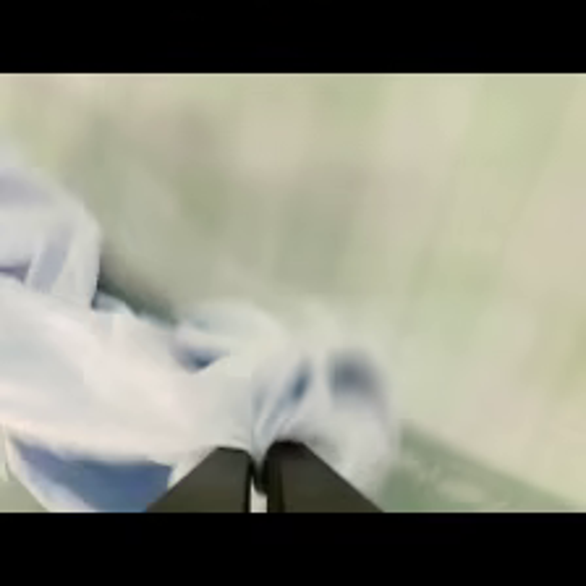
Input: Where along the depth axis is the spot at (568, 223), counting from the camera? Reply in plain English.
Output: Along the camera's viewing axis, the spot at (568, 223) is 10 inches out.
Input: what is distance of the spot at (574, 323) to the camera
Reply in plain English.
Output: The z-distance from the camera to the spot at (574, 323) is 11 inches.
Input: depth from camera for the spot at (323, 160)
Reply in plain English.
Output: From the viewpoint of this photo, the spot at (323, 160) is 13 inches away.
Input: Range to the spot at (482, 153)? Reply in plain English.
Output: The depth of the spot at (482, 153) is 11 inches.
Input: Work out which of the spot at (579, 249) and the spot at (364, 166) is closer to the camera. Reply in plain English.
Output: Of the spot at (579, 249) and the spot at (364, 166), the camera is closer to the spot at (579, 249).
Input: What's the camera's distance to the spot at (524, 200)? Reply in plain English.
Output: The distance from the camera to the spot at (524, 200) is 11 inches.
